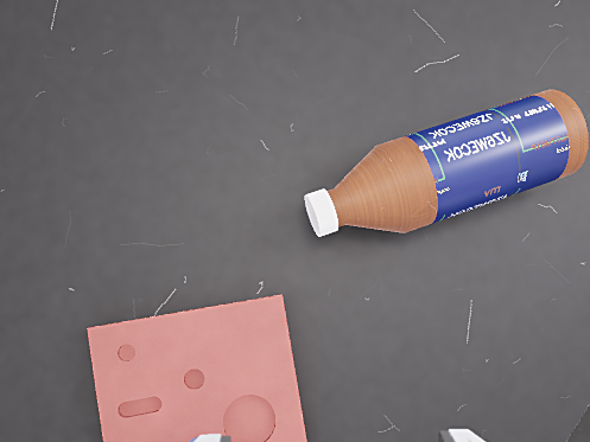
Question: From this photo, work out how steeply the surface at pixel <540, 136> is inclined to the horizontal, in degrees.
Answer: 4

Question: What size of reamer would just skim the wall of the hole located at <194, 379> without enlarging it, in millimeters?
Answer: 14

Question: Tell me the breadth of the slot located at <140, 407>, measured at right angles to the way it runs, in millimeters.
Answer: 10

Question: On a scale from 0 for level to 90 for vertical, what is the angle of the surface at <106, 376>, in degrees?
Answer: 0

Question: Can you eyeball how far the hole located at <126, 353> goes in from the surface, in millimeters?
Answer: 3

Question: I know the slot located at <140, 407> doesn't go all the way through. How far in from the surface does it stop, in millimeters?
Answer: 5

